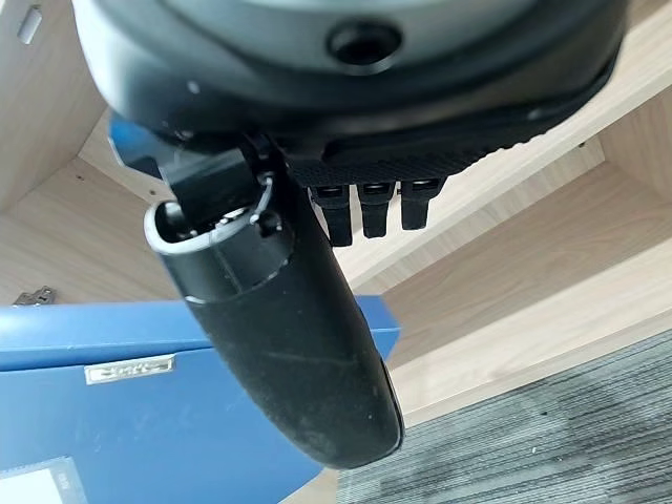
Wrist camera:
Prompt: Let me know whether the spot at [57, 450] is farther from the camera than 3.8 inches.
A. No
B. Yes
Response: B

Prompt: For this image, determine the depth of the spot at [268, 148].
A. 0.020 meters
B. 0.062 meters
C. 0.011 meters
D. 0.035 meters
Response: B

